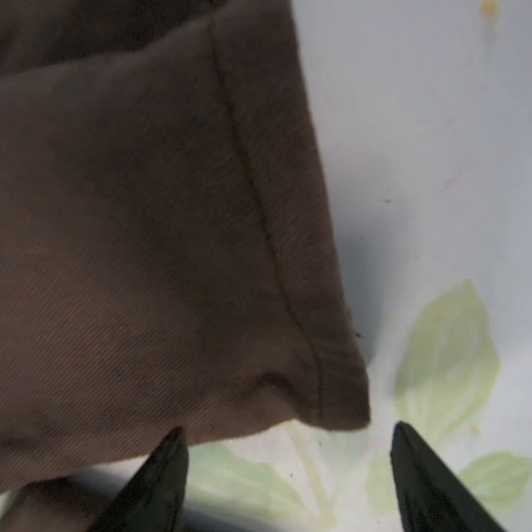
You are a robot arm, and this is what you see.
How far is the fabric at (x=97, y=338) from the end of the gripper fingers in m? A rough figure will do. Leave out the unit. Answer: 0.07
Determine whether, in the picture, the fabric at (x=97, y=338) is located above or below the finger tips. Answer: above
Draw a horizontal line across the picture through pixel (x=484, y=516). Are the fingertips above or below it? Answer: above
